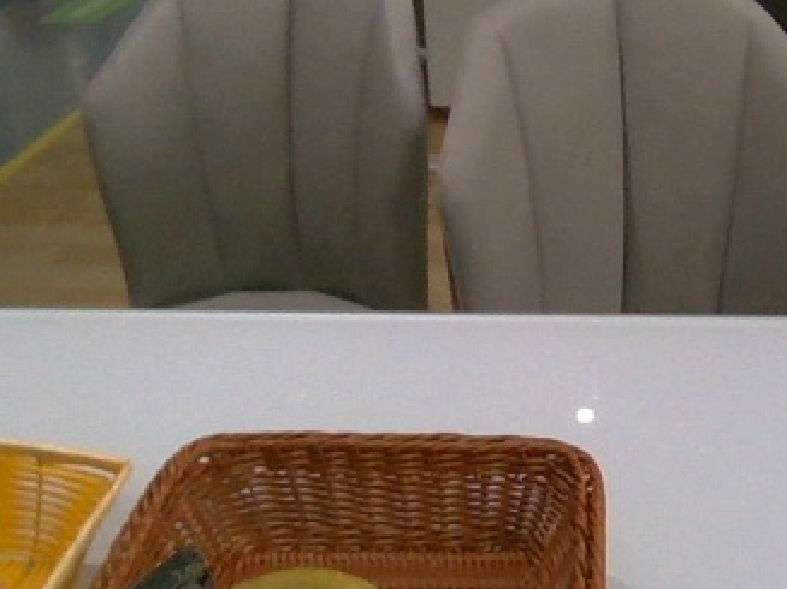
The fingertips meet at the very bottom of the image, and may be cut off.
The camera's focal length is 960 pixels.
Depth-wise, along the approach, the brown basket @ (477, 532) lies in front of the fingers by 13.7 in.
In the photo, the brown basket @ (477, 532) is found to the left of the gripper.
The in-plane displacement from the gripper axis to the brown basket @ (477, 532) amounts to 1.5 in left and 11.1 in down.
